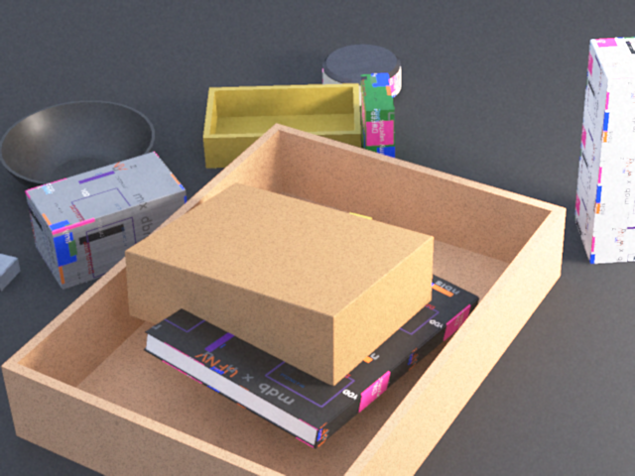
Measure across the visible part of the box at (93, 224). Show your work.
Physical span ≈ 14.9 cm
Edge pixels: (35, 242), (185, 197)
Span in pixels = √((185 - 35)² + (242 - 197)²) = 157 px
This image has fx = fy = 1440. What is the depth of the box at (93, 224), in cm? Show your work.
Distance = focal length × physical span / span in pixels = 1440 × 14.9 / 157 = 136.7 cm
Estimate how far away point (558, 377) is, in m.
1.193
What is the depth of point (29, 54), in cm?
166.8
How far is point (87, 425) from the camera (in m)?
1.095
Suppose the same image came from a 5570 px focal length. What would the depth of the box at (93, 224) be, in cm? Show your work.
Distance = focal length × physical span / span in pixels = 5570 × 14.9 / 157 = 528.6 cm
